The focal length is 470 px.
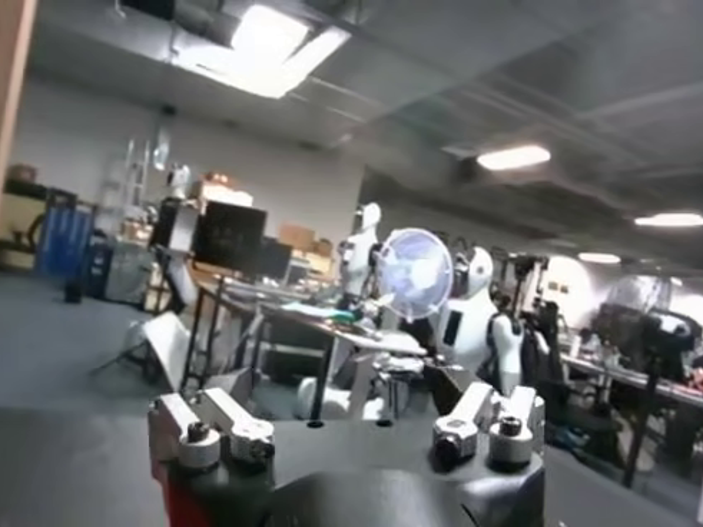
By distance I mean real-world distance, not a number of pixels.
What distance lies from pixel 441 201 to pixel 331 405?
490.0cm

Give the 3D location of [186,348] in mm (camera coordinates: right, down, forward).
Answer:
(-1204, 620, 3351)

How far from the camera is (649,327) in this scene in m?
1.713

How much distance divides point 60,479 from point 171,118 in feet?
24.220

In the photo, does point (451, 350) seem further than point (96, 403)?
No

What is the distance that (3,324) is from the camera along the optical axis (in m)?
3.653

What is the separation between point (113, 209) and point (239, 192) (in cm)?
189.7

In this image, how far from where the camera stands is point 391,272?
184.7 cm

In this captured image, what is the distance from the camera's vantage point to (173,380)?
300.9cm

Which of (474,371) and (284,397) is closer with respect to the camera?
(474,371)

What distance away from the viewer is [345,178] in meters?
7.487

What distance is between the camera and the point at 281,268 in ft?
13.869

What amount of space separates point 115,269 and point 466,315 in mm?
4994

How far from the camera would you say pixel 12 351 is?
3.103 m

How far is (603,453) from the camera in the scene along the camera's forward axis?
272.4 centimetres

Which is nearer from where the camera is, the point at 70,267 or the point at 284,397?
the point at 284,397

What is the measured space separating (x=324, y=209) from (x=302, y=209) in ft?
1.122

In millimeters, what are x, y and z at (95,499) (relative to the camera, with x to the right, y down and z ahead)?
(-229, 210, 402)

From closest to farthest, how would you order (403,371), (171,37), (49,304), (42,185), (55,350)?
1. (403,371)
2. (55,350)
3. (49,304)
4. (171,37)
5. (42,185)

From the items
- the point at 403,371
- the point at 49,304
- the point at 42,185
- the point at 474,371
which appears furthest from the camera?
the point at 42,185

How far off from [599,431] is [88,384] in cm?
304.1

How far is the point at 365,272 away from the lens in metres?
3.098

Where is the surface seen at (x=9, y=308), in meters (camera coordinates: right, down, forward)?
(-3.226, 0.425, 4.191)
